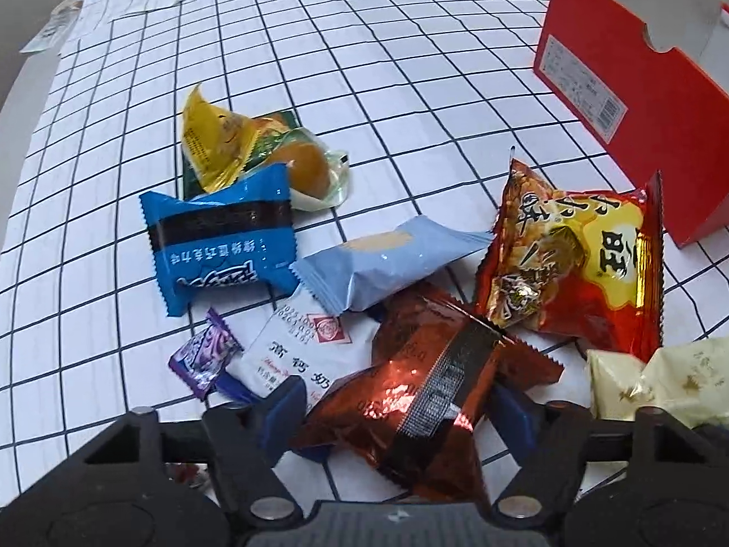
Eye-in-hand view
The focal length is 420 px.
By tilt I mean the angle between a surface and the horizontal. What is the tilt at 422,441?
26 deg
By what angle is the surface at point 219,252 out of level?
35 deg
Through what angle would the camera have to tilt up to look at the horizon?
60 deg
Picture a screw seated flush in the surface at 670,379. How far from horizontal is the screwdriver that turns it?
41 deg
